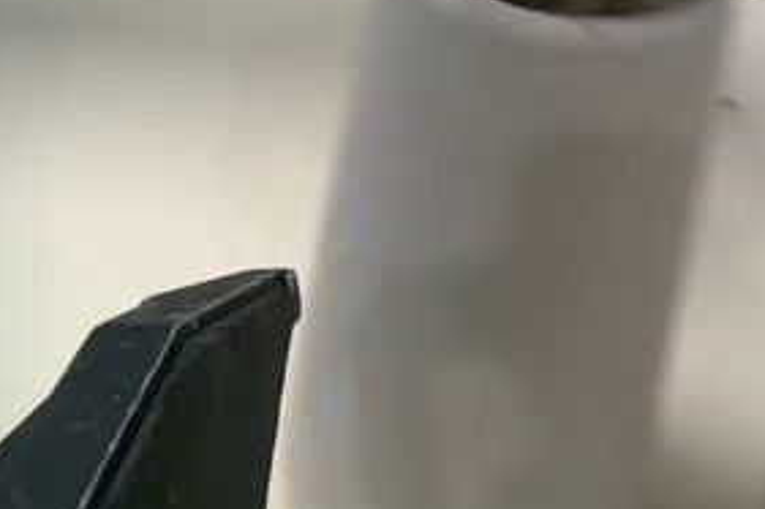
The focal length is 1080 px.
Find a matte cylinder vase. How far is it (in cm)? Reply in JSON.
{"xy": [491, 292], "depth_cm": 17.6}
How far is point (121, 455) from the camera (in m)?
0.065
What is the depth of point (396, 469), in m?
0.197
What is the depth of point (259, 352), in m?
0.090
